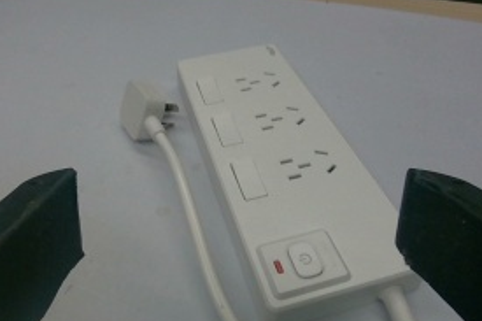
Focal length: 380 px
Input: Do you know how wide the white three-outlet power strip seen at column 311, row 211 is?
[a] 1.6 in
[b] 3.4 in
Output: b
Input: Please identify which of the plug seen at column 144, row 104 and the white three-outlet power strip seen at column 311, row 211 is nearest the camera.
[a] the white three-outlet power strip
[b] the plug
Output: a
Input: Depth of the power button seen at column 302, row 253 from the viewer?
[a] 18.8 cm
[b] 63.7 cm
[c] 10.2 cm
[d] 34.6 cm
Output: a
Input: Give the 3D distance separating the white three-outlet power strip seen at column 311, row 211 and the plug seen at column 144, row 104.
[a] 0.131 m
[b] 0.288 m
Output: a
